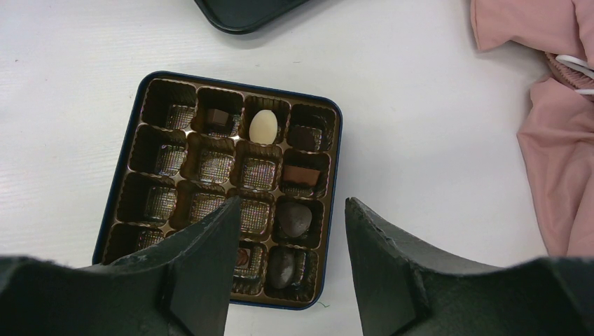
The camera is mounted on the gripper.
How far are the gripper fingertips from the brown chocolate near (298, 175)? Give it in cm.
=> Approximately 14.1 cm.
